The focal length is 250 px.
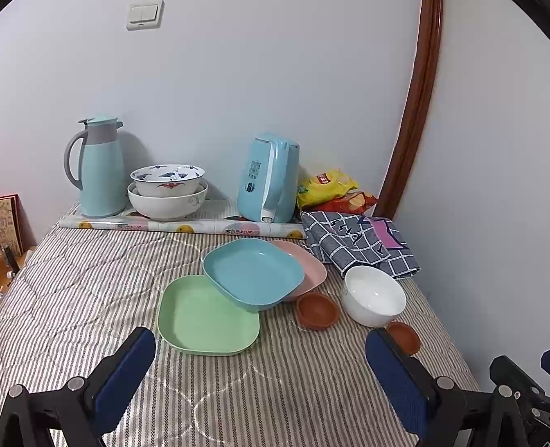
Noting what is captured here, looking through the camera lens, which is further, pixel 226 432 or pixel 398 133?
pixel 398 133

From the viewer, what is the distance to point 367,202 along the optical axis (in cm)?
63.2

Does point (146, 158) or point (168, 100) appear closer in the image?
point (168, 100)

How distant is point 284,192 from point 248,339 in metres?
0.355

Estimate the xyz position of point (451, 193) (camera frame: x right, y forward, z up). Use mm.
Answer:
(483, 564, 101)

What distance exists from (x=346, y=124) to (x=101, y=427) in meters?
0.783

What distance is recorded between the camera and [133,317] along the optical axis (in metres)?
0.312

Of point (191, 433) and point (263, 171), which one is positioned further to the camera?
point (263, 171)

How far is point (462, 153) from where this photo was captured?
518 millimetres

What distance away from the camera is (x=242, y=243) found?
43.7cm

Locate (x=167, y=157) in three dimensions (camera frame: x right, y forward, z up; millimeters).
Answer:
(-285, 623, 185)

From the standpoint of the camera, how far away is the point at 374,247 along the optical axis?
0.559m

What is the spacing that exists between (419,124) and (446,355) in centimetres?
65.2

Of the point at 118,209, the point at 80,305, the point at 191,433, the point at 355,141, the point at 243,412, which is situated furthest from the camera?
the point at 355,141

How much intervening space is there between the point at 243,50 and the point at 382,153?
0.520 m

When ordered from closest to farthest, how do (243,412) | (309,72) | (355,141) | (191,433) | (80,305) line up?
(191,433)
(243,412)
(80,305)
(309,72)
(355,141)

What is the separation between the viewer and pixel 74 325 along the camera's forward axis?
0.264 metres

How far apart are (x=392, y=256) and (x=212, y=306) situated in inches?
16.71

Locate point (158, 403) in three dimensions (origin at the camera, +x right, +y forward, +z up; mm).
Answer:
(-135, 213, -206)

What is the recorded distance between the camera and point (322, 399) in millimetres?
261

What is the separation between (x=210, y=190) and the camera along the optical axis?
699 millimetres

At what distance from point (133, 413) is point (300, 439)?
200 millimetres

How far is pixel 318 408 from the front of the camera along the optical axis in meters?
0.250
